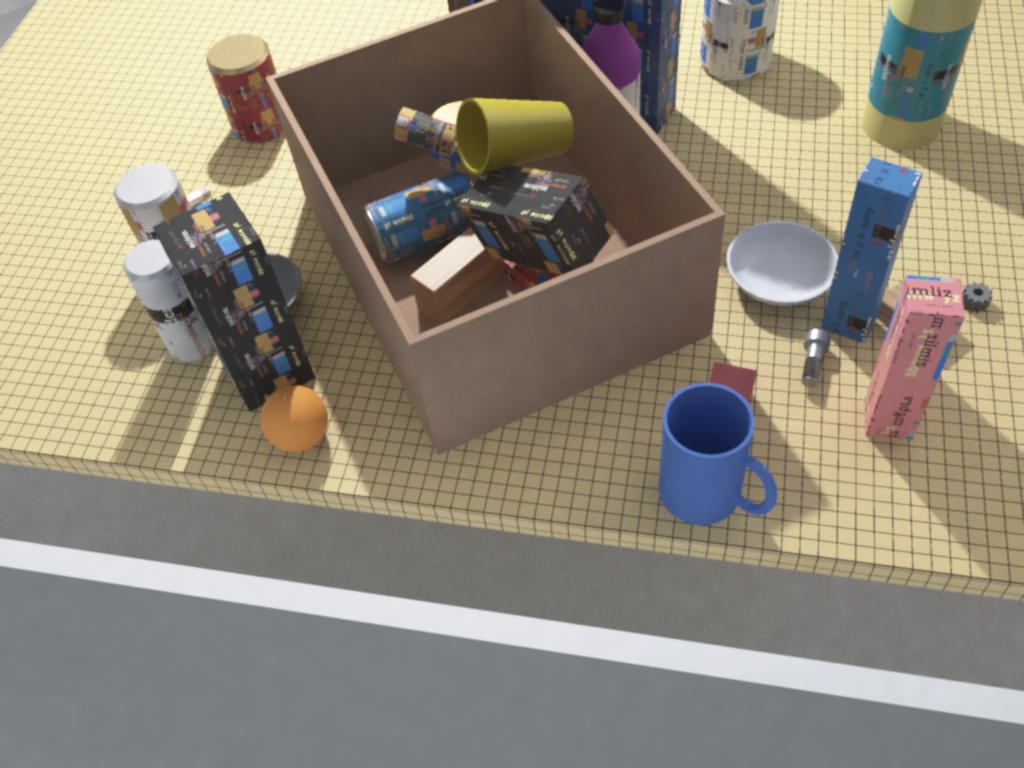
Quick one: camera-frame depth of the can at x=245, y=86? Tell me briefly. The camera depth at the can at x=245, y=86 is 1.200 m.
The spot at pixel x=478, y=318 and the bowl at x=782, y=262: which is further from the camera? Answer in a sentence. Ranking the spot at pixel x=478, y=318 and the bowl at x=782, y=262 by depth, the farther comes out as the bowl at x=782, y=262.
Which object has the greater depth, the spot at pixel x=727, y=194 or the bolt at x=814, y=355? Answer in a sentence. Between the spot at pixel x=727, y=194 and the bolt at x=814, y=355, the object deeper in the scene is the spot at pixel x=727, y=194.
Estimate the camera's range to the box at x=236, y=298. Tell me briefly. The box at x=236, y=298 is at a depth of 0.919 m.
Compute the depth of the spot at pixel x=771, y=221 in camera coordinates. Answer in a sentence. Along the camera's viewing axis, the spot at pixel x=771, y=221 is 1.090 m out.
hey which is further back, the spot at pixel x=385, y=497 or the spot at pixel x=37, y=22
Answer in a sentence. Of the spot at pixel x=385, y=497 and the spot at pixel x=37, y=22, the camera is farther from the spot at pixel x=37, y=22.
